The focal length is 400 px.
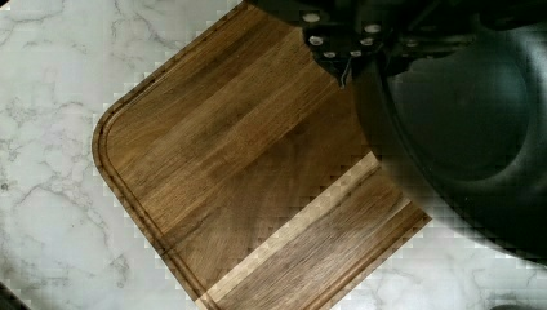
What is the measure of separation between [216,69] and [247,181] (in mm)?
138

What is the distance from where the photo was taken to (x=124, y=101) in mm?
463

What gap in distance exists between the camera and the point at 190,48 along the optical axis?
47.3 cm

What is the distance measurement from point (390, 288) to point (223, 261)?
0.17 meters

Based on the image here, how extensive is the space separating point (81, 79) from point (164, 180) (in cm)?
16.2

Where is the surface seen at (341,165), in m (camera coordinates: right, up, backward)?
(0.066, -0.016, -0.427)

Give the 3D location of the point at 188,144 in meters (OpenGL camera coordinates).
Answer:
(-0.101, 0.008, -0.445)

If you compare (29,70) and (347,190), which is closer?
(347,190)

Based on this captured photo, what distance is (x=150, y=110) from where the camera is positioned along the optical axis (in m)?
0.46

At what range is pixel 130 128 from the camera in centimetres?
45.5

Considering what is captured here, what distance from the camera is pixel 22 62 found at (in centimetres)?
48.2

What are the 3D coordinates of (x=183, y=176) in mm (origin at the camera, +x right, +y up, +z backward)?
(-105, -28, -437)

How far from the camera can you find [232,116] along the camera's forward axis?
0.45 meters

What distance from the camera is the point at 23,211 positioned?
17.43 inches

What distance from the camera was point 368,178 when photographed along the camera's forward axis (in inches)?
16.60

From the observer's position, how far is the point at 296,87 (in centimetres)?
45.2

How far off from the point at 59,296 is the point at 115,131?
18.5 centimetres

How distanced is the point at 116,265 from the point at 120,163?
110mm

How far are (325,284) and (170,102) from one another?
262 mm

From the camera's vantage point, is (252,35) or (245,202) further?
(252,35)

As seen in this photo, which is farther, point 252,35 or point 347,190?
point 252,35
